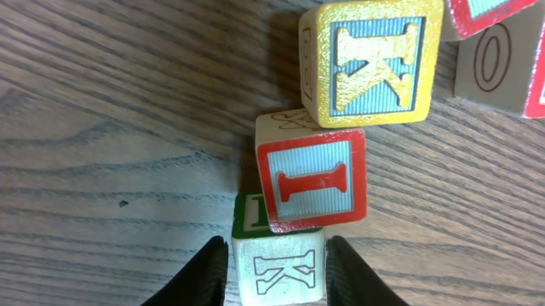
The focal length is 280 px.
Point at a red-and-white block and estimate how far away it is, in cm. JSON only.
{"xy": [311, 156], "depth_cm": 7.6}
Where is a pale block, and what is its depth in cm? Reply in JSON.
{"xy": [278, 258], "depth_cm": 8.7}
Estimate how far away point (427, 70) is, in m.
0.068
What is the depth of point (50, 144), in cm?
10.2
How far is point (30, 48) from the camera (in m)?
0.090
